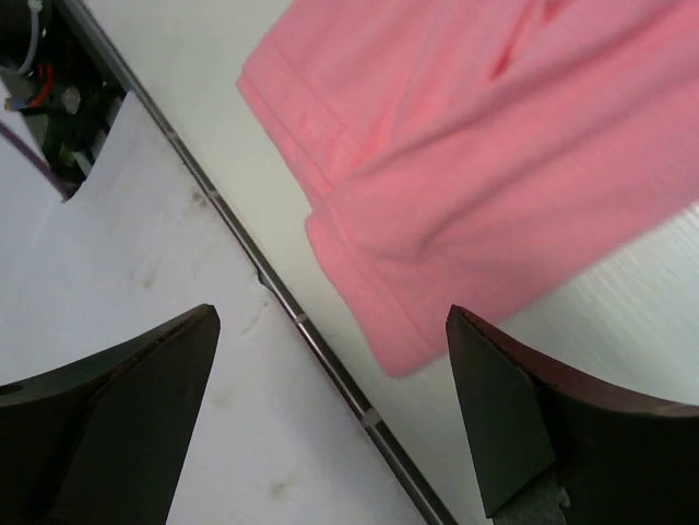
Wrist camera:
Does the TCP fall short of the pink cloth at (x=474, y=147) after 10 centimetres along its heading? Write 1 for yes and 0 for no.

0

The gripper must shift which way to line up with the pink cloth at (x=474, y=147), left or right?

right

